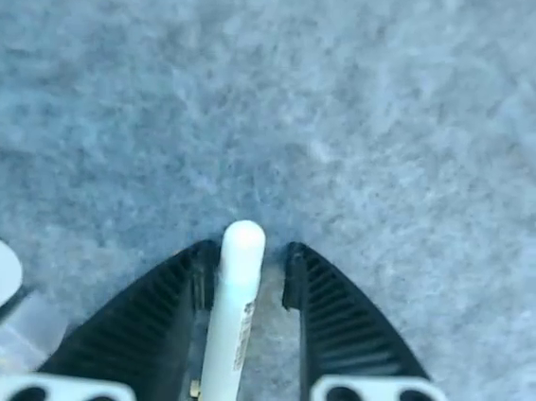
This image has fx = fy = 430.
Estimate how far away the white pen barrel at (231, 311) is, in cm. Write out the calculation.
True size: about 1.1 cm
Endpoints: (212, 308), (252, 315)
Size in pixels = sqrt((252 - 212)^2 + (315 - 308)^2) = 41 px
Depth = focal length * true size / size in pixels = 430 * 1.1 / 41 = 11.5 cm
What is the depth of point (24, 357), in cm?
12.2
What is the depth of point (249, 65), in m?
0.098
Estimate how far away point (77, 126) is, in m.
0.105
